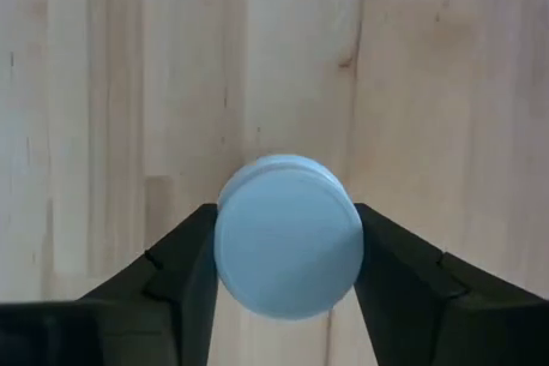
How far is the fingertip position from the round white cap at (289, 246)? 2.0 cm
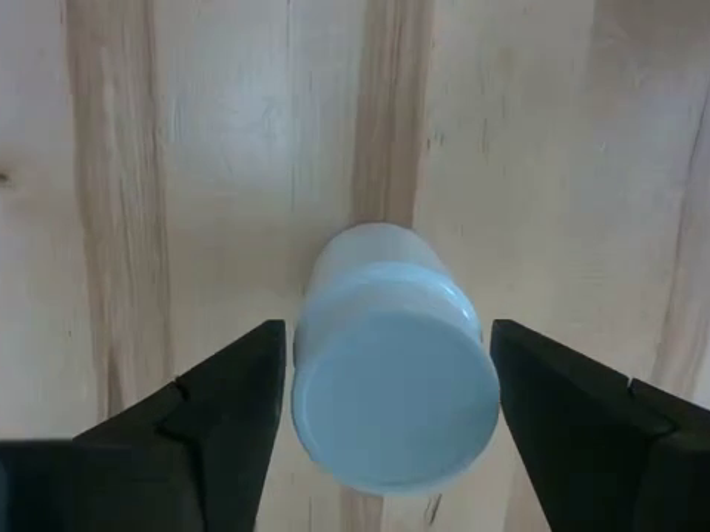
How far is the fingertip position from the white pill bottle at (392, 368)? 2.8 cm
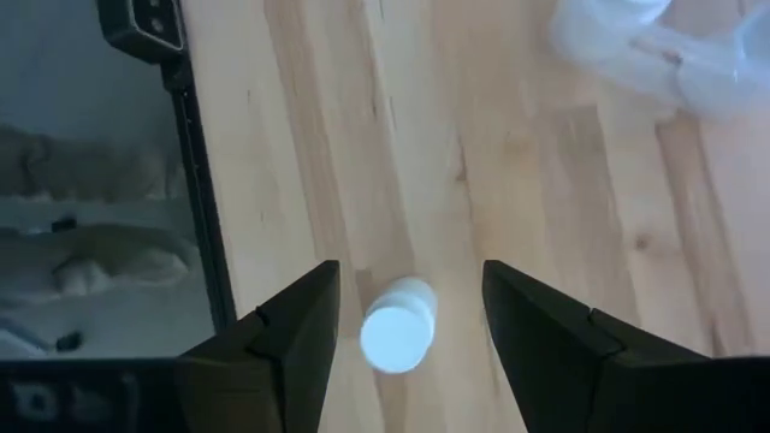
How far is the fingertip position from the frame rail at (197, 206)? 24.5 cm
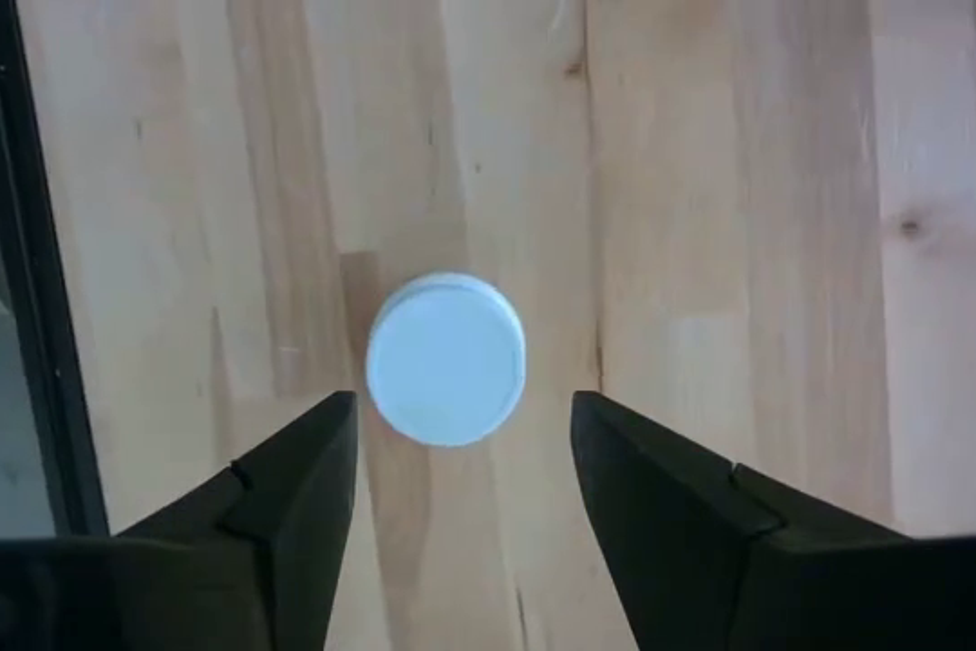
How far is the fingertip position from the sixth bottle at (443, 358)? 2.4 cm
